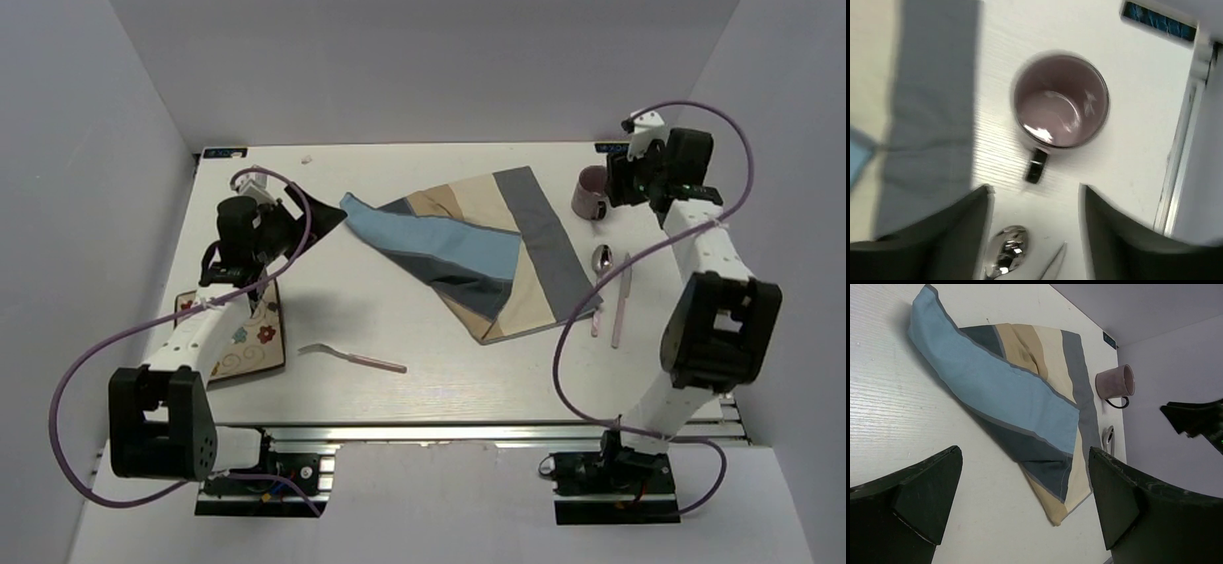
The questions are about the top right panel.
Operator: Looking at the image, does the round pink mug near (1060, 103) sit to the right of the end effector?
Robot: Yes
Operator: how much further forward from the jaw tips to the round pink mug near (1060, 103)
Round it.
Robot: 0.18 meters
